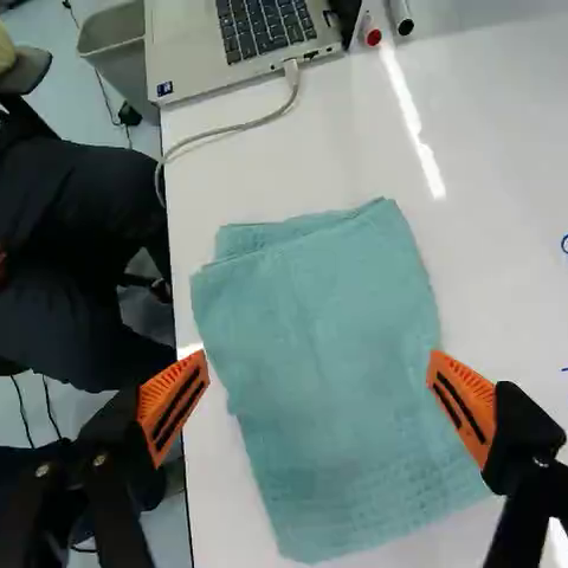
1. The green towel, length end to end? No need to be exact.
approx. 24 cm
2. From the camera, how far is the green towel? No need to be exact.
approx. 21 cm
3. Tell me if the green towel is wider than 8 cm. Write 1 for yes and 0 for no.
1
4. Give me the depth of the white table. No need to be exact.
approx. 26 cm
